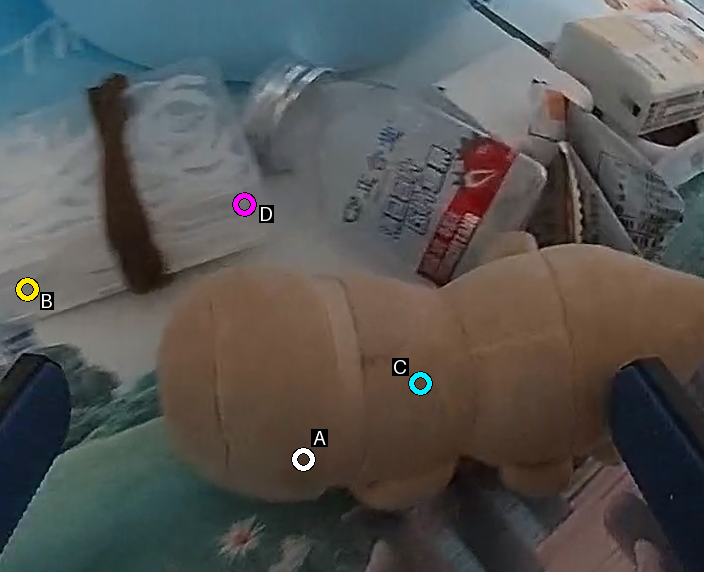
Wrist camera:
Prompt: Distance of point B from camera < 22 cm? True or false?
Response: True.

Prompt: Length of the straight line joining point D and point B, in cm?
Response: 6 cm.

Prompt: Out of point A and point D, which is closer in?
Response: Point A.

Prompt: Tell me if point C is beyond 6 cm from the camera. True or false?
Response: True.

